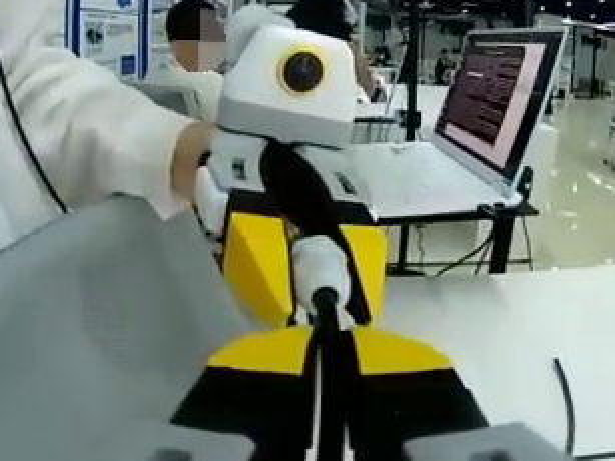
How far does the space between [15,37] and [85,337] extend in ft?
0.80

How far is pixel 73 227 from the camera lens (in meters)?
0.28

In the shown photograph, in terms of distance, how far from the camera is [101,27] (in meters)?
1.87

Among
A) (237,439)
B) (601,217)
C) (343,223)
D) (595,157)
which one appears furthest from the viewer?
(595,157)

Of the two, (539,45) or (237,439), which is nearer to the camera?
(237,439)

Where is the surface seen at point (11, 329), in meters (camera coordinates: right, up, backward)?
(-0.182, -0.072, -0.211)

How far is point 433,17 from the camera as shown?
12.286 ft

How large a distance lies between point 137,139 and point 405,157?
0.53m

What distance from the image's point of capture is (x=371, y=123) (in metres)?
1.32

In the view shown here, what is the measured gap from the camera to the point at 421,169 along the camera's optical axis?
665 mm

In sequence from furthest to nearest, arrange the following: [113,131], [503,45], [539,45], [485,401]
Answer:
[503,45] > [539,45] > [485,401] > [113,131]

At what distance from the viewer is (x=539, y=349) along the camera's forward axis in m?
0.46

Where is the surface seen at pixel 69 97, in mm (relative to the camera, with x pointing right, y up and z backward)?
(-199, 99, -296)

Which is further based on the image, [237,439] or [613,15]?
[613,15]

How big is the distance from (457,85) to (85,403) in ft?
2.51

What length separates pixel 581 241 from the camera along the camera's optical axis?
2199mm

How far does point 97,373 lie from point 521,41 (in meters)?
0.66

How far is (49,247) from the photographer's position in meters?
0.26

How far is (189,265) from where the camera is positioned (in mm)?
391

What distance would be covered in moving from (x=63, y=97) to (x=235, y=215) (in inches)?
8.89

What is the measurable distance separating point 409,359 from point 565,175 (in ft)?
13.14

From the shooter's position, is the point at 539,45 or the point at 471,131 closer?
the point at 539,45

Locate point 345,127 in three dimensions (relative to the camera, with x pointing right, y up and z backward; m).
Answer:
(0.022, 0.059, -0.236)
